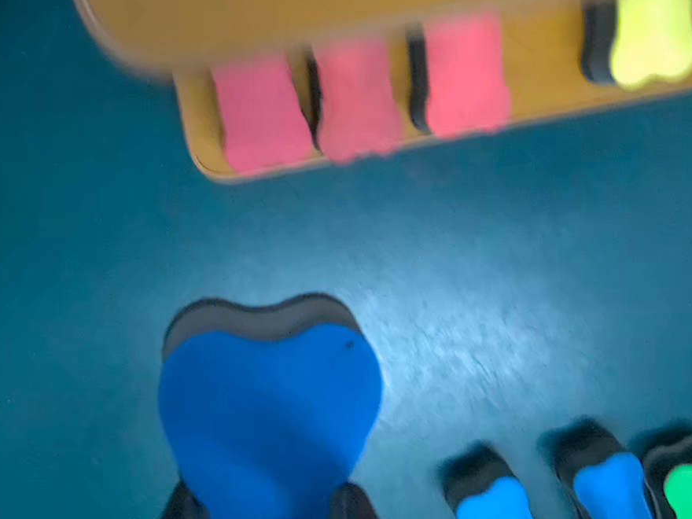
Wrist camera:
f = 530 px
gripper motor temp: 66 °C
Report the depth difference of point (485, 350) with respect to the blue eraser seen at (266, 406). 20.8 cm.
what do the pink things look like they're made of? foam or felt, soft material
I'd like the distance from the camera to point (353, 243). 26.2 cm.
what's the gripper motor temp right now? 66 °C
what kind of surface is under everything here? a plain dark teal surface
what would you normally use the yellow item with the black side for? wiping a whiteboard, by the look of it
How much extra distance from the camera does point (604, 317) have compared with point (87, 11)? 20.7 cm.
